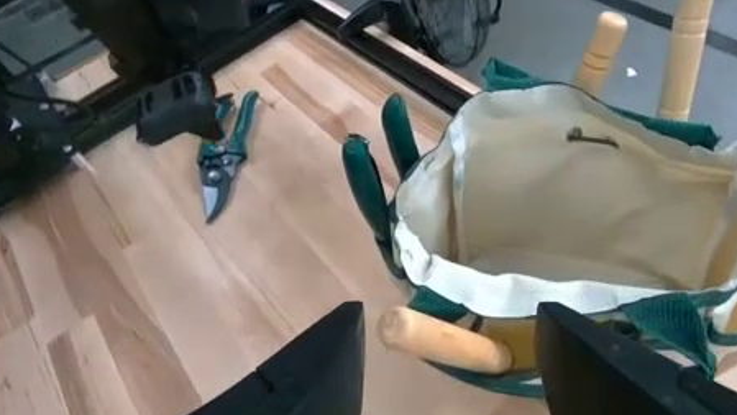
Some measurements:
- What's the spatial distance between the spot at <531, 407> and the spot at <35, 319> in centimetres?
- around 43 centimetres
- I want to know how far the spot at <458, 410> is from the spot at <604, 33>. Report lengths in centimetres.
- around 24 centimetres
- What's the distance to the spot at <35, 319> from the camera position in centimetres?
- around 49 centimetres
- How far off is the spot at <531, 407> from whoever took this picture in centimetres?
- around 33 centimetres
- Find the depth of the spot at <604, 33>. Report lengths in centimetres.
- around 28 centimetres
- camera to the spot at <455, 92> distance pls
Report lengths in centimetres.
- around 52 centimetres
